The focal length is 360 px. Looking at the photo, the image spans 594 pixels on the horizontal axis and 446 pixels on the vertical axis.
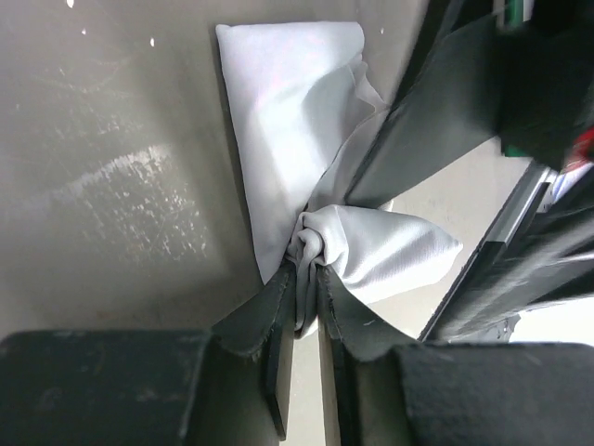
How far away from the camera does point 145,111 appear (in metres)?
0.107

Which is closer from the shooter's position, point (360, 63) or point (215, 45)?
point (215, 45)

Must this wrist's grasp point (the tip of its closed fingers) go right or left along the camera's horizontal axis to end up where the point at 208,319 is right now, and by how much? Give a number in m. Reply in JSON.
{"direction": "left", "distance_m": 0.034}

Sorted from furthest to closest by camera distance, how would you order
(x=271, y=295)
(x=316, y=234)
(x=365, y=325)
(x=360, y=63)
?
(x=360, y=63), (x=316, y=234), (x=271, y=295), (x=365, y=325)

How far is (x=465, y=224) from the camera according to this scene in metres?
0.299

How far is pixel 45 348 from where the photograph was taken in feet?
0.110

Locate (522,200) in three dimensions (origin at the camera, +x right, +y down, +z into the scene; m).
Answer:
(0.258, -0.027, 0.421)

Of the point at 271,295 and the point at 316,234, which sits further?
the point at 316,234

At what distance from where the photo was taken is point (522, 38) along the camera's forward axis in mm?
134

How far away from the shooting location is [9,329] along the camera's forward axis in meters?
0.088

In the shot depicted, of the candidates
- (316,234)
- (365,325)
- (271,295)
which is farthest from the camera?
(316,234)

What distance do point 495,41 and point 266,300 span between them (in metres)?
0.122

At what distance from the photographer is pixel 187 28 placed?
0.114 m

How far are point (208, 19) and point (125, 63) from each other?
34 millimetres

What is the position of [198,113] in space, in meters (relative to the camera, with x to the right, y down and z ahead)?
(-0.034, -0.036, 0.119)

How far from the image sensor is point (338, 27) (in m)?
0.149

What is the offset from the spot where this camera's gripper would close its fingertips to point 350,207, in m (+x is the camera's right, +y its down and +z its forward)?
(0.019, -0.026, 0.003)

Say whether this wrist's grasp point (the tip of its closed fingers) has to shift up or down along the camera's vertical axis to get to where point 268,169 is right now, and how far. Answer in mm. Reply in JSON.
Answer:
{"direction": "up", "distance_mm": 39}

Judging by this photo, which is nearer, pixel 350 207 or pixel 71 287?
pixel 71 287

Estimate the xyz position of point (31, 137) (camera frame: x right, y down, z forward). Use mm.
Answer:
(-66, -21, 87)

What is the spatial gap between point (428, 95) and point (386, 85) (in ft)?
0.228

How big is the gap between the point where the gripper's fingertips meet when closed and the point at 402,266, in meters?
0.043

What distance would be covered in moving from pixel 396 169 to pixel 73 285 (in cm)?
12.3

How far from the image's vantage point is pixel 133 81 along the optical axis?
0.103 m

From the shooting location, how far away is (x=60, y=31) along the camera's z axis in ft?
0.295

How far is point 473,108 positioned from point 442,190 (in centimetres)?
11.9

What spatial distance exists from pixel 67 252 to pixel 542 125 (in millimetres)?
171
